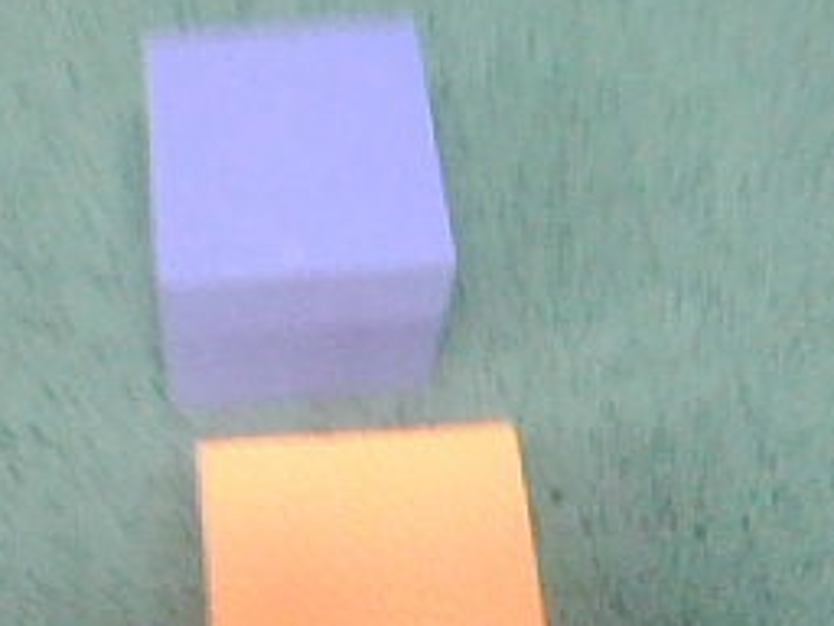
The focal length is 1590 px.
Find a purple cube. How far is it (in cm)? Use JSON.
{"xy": [301, 210], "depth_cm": 32.3}
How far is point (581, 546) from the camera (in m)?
0.347
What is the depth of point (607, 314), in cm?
37.9
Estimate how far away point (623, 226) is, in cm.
39.3
